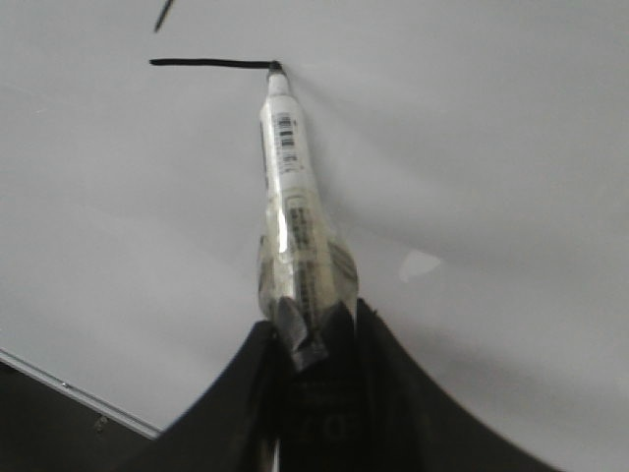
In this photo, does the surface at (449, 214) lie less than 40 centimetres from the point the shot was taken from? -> Yes.
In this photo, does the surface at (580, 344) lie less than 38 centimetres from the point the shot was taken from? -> Yes.
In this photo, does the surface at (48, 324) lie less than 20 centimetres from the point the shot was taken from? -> No.
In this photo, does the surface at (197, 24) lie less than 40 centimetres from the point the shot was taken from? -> Yes.
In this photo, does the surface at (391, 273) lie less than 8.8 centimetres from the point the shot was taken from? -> No.
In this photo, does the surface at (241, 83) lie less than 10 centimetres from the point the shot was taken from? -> No.
